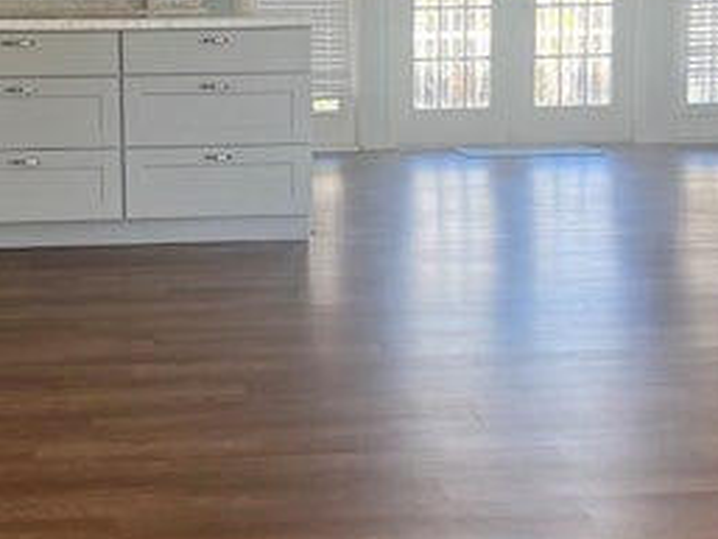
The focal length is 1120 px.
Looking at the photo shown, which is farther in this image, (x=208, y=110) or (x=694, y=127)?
(x=694, y=127)

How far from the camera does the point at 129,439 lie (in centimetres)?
256

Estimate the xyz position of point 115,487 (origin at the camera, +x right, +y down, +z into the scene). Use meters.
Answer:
(-0.50, 0.44, 2.31)

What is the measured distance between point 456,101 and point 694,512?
519 centimetres

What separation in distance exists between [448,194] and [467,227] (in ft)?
2.70

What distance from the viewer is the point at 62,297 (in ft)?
12.2

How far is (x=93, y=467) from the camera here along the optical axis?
240 centimetres

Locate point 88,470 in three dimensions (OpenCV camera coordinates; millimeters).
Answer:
(-580, 426, 2388)

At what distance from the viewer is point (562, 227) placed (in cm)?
487

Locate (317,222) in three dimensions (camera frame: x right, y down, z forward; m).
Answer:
(-0.19, -0.22, 5.01)

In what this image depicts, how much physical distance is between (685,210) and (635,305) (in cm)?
172

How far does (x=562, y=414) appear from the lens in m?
2.80

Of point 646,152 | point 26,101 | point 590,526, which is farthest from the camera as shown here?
point 646,152

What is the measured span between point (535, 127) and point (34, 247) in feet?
12.9

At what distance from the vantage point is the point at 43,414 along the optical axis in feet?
8.83

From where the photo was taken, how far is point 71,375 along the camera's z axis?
117 inches

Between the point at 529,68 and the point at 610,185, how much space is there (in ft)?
5.45

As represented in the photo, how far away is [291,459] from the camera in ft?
8.16

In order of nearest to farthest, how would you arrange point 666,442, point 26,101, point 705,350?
point 666,442 → point 705,350 → point 26,101

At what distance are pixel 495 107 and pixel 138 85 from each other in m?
3.47

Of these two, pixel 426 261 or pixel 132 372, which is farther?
pixel 426 261

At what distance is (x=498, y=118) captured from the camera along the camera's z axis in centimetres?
733

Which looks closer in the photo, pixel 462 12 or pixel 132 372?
pixel 132 372
